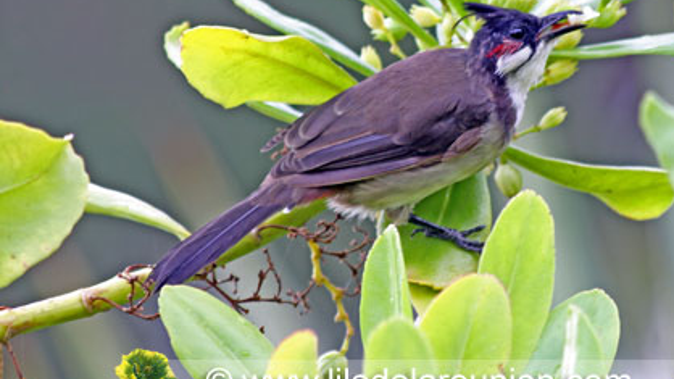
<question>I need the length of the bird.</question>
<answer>20.9 cm</answer>
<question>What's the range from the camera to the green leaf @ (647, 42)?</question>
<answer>49.6 cm</answer>
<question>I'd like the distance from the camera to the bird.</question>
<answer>65.4 cm</answer>
